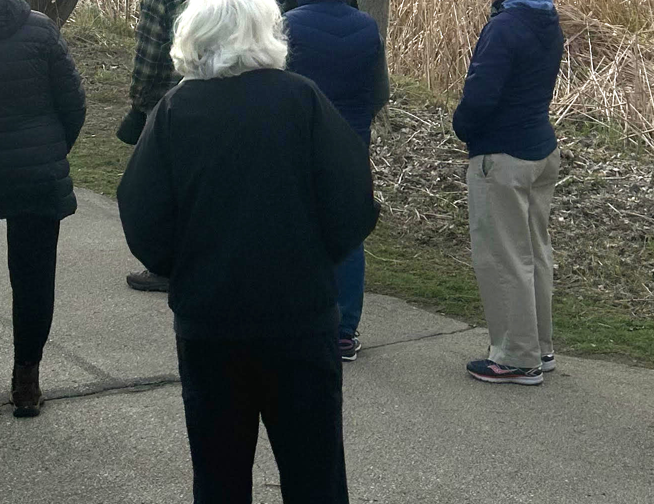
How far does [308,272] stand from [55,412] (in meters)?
2.31

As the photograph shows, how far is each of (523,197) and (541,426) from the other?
985 millimetres

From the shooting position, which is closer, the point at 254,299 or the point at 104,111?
the point at 254,299

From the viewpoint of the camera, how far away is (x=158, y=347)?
6.19m

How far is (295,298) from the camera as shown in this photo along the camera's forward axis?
3332 millimetres

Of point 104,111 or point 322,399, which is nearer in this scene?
point 322,399

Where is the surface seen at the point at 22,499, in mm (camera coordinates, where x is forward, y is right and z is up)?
(4552, -1010, -825)

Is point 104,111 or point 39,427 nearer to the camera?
point 39,427

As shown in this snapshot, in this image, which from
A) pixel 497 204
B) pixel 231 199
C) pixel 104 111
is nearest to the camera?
pixel 231 199

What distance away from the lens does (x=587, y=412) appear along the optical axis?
5616 mm

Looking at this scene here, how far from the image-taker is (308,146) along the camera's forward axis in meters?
3.34

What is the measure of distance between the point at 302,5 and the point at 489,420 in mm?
1835

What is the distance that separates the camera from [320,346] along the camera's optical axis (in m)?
3.39

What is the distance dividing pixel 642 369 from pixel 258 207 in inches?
134

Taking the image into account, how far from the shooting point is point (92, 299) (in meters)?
6.88

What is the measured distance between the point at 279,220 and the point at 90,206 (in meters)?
5.58

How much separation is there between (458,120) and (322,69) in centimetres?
61

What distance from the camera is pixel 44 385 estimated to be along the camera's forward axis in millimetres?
5630

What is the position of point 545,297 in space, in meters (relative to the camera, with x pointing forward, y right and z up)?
(6.04, 0.93, -0.19)

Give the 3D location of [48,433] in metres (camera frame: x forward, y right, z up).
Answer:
(5.14, -1.04, -0.68)

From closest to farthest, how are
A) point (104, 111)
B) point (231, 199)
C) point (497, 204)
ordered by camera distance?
point (231, 199) < point (497, 204) < point (104, 111)

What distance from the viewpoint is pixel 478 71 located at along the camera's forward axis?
18.6 feet

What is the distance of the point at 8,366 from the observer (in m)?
5.84
